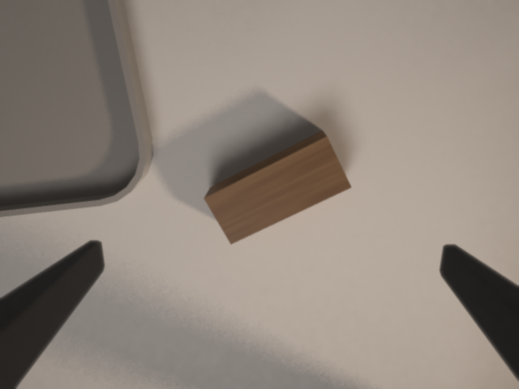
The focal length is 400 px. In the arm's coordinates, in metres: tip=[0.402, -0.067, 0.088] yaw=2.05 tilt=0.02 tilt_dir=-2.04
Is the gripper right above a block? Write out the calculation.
Block: at (277, 188)
Spot straight below the gripper: (272, 186)
Gap right in the picture ≈ 0.003 m
Gap up in the picture ≈ -0.001 m
Picture right, in the arm's axes = (cos(yaw), sin(yaw)) = (cos(2.05), sin(2.05)) = (-0.461, 0.887)
Picture up, in the arm's axes = (-sin(yaw), cos(yaw)) = (-0.887, -0.461)
Move = gap right · picture right + gap up · picture up = 0.003 · (-0.461, 0.887) + (-0.001) · (-0.887, -0.461) = (0.000, 0.003) m
New position = tip + move = (0.402, -0.067) + (0.000, 0.003) = (0.402, -0.064) m
Length of the move = √(0.000² + 0.003²) = 0.003 m
Lined up (within 0.02 m)? 0.003 < 0.02, so yes
